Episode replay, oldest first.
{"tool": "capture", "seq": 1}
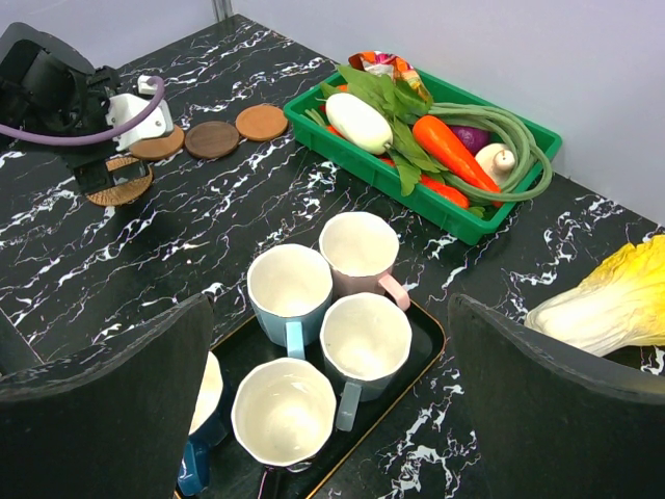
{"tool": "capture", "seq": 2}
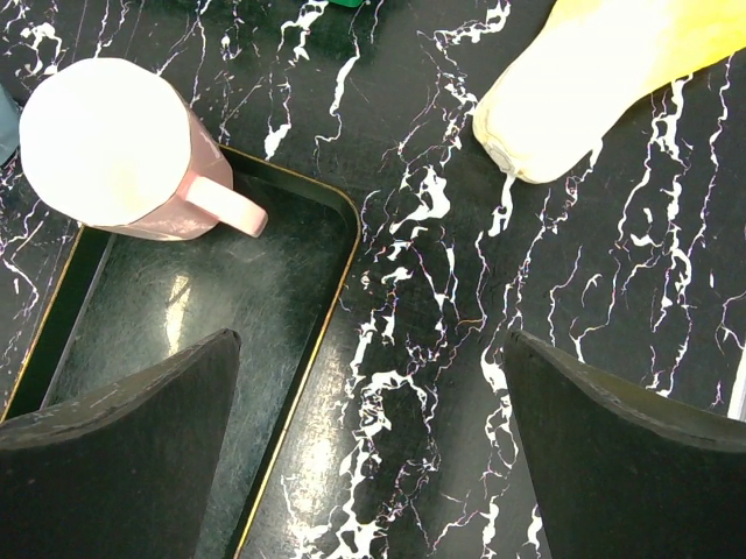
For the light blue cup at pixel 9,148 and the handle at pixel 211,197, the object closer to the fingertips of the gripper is the handle.
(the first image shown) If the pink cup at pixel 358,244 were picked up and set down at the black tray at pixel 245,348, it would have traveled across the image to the left.
